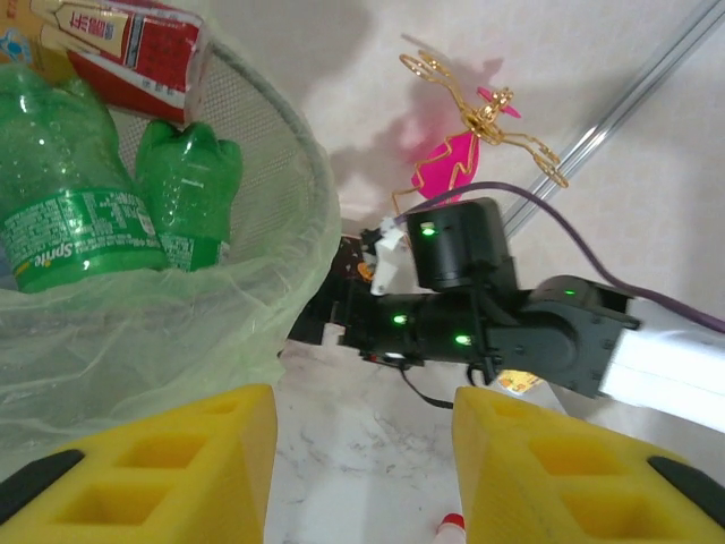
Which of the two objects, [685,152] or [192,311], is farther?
[685,152]

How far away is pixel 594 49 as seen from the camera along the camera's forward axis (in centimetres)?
67.8

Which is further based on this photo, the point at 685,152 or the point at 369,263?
the point at 685,152

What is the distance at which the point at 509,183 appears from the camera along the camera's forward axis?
33.85 inches

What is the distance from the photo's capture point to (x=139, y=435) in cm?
7.0

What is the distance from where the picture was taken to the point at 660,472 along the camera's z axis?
0.198 feet

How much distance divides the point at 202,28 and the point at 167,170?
7.8 cm

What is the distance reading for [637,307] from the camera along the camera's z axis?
0.910 feet

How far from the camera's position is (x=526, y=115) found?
736mm

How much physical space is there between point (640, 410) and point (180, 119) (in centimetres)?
79.2

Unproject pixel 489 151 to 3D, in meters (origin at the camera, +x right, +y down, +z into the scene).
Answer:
(0.225, -0.208, 0.773)

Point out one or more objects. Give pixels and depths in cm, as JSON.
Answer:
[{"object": "red-labelled bottle", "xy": [125, 40], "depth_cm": 21.9}, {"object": "red cap", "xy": [450, 525], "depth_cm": 44.3}]

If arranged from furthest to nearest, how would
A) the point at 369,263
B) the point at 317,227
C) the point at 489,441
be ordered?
1. the point at 369,263
2. the point at 317,227
3. the point at 489,441

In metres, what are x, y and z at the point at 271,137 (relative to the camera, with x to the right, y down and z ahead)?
(-0.055, -0.081, 0.271)

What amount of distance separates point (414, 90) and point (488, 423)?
62.1 cm

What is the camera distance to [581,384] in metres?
0.283

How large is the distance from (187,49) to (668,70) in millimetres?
813

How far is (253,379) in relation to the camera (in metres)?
0.172
